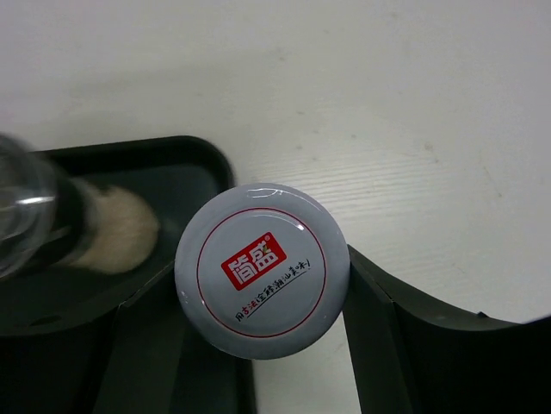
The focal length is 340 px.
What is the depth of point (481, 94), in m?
0.283
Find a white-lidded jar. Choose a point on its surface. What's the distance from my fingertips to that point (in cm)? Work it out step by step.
Where the fingertips would meet: at (265, 254), depth ≈ 14.9 cm
White-lidded jar: at (262, 269), depth ≈ 11.6 cm
Forward = object depth - fingertip depth = 11.6 - 14.9 = -3.3 cm
Right of the fingertips ≈ 0.0 cm
Down from the fingertips ≈ 0.1 cm
Distance = sqrt(forward^2 + right^2 + down^2) = sqrt((-3.3)^2 + 0.0^2 + 0.1^2) = 3.3 cm
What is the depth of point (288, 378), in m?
0.248
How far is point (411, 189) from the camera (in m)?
0.270
